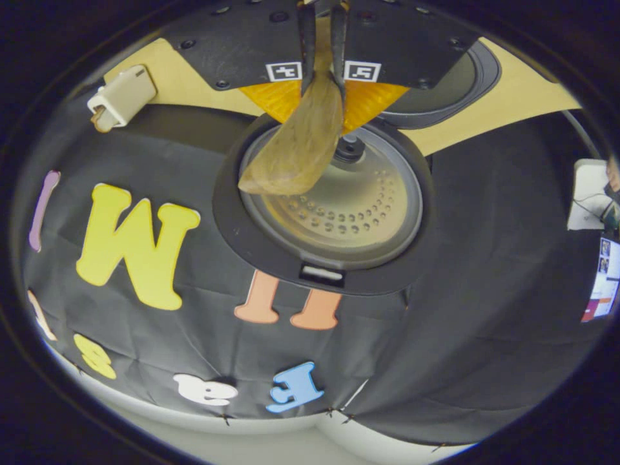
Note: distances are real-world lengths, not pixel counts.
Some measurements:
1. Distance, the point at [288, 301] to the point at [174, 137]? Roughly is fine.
About 60cm
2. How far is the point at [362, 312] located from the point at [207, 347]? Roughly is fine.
About 52cm
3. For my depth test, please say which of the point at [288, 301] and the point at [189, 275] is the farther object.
The point at [288, 301]
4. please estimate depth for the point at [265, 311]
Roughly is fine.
About 56cm
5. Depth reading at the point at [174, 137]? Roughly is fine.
About 42cm
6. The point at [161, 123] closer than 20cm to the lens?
No
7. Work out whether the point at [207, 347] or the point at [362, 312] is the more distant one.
The point at [362, 312]
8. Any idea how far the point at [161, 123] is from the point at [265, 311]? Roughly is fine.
About 66cm
